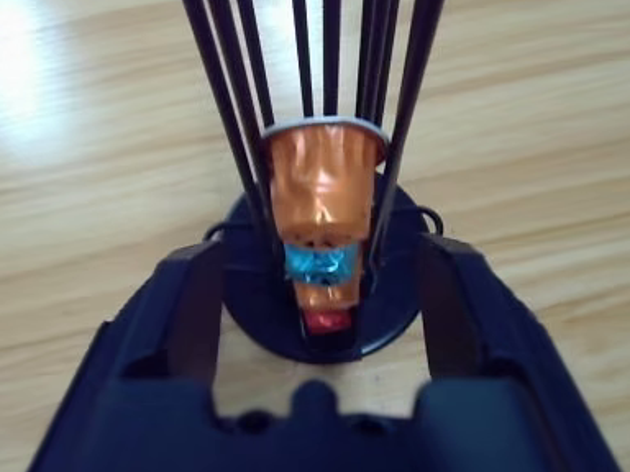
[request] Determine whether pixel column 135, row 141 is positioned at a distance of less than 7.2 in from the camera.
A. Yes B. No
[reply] B.
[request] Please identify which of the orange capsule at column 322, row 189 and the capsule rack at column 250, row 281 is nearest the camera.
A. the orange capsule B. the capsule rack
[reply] A.
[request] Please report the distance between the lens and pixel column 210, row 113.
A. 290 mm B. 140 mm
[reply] A.
